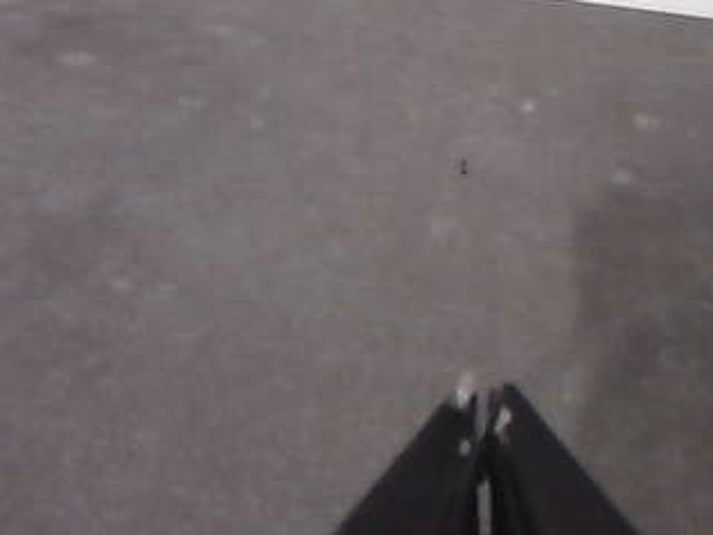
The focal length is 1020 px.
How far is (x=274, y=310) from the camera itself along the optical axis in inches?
14.75

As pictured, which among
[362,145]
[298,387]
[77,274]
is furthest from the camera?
[362,145]

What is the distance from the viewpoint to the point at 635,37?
63.4cm

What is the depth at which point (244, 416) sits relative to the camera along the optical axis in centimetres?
33.0

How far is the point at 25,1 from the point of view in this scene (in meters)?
0.613

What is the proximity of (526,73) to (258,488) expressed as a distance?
34.1 cm

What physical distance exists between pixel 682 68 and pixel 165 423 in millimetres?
403

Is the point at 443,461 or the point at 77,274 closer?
the point at 443,461

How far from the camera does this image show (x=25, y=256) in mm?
396

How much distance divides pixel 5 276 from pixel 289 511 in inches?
5.94

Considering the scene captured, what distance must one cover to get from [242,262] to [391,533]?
313 mm

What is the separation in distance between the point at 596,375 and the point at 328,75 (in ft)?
0.862

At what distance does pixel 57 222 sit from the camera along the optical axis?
41.5cm

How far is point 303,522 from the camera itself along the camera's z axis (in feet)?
0.967

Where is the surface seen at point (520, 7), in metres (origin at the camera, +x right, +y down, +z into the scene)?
(0.108, -0.173, 0.666)

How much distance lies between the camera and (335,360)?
0.353m

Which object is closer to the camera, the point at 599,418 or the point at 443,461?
the point at 443,461

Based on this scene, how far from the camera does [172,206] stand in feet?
1.407

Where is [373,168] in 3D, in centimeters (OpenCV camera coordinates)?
(0.7, -4.5, 46.6)

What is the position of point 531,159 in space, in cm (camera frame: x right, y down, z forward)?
(8.4, -5.2, 48.4)

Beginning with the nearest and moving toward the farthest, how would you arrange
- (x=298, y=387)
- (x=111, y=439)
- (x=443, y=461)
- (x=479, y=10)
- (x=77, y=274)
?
(x=443, y=461) < (x=111, y=439) < (x=298, y=387) < (x=77, y=274) < (x=479, y=10)

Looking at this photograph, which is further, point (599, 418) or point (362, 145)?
point (362, 145)

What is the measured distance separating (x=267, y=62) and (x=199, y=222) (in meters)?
0.168
